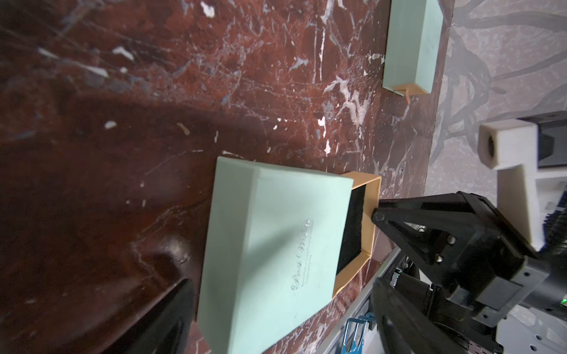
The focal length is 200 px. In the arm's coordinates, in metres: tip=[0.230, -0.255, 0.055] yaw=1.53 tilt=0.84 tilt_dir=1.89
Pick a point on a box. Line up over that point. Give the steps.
Box: pixel (274, 234)
Going straight down, the gripper lands at: (273, 282)
Error right in the image ≈ 0.001 m
Error up in the image ≈ 0.025 m
Image right, in the arm's axes = (cos(yaw), sin(yaw)) = (cos(1.53), sin(1.53)) = (0.041, 0.999)
Image up, in the arm's axes = (-sin(yaw), cos(yaw)) = (-0.999, 0.041)
Move = error right * image right + error up * image up = 0.001 * (0.041, 0.999) + 0.025 * (-0.999, 0.041) = (-0.025, 0.002) m
New position = tip + move = (0.230, -0.255) + (-0.025, 0.002) = (0.205, -0.253) m
Distance to move = sqrt((-0.025)^2 + 0.002^2) = 0.025 m
Lined up before the move (within 0.02 m)? 0.025 >= 0.02, so no
